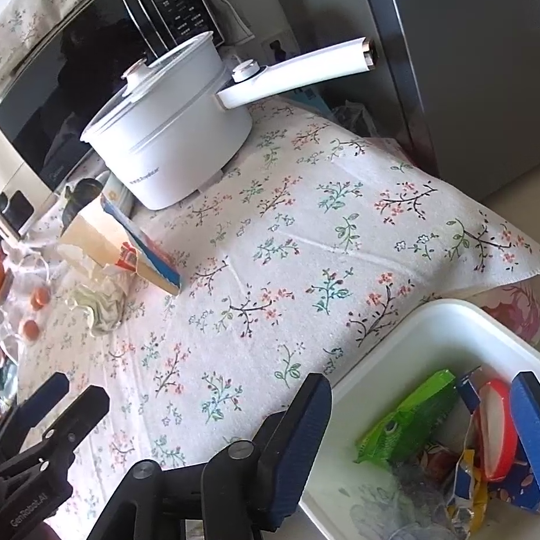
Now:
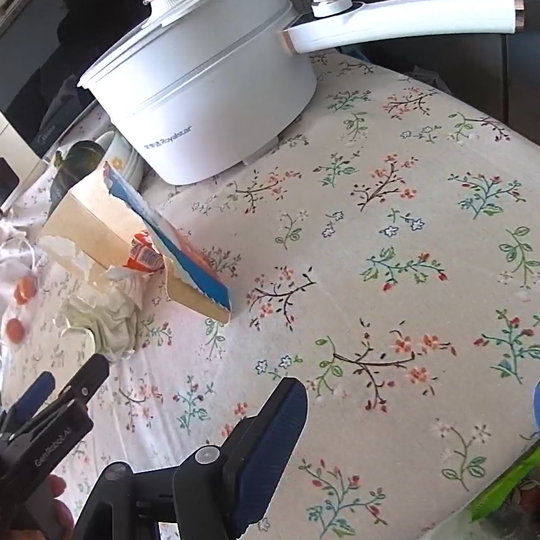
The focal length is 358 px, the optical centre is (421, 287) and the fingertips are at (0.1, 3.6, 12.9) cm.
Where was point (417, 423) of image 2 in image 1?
[265, 343]
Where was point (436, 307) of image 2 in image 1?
[289, 271]
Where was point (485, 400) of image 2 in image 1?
[305, 326]
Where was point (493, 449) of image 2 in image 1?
[306, 358]
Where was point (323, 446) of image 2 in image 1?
[216, 363]
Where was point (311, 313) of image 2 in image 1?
[222, 283]
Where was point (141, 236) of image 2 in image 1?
[127, 243]
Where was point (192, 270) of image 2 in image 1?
[159, 265]
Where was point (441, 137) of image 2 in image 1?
[321, 159]
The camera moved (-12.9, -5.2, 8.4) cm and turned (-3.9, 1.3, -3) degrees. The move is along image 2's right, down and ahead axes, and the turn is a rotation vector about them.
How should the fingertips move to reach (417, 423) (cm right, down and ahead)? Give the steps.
Match in image 1: (265, 343)
Lens distortion: too large to triangulate
Estimated depth ≈ 17.8 cm
Right of the camera ≈ -0.2 cm
Down from the camera ≈ 7.1 cm
Offset = (right, down, depth) - fingertips = (-0.2, 7.1, 17.8) - (0.1, 3.6, 12.9) = (-0.3, 3.5, 4.9) cm
If I closed now, would that point be between the fingertips? no
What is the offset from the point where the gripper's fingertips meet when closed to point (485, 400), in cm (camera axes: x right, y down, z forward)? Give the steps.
Match in image 1: (305, 326)
Lens distortion: small
With the camera's turn undone = (305, 326) rotated by (3.9, -1.3, 3) degrees = (295, 295)
Shift in x = 295 - 485 = -190 px
Pixels from centre = 295 - 421 = -126 px
Depth = (focal length * move right - pixels from centre * move ahead) / shift = (358 * (-12.9) - (-126) * 8.4) / (-190) = (-4618.2 - (-1058.4)) / (-190) = -3559.8 / (-190) = 18.7 cm
Right of the camera ≈ 3.5 cm
Down from the camera ≈ 6.1 cm
Offset = (right, down, depth) - fingertips = (3.5, 6.1, 18.7) - (0.1, 3.6, 12.9) = (3.4, 2.5, 5.8) cm
If I closed now, would that point be between the fingertips? no
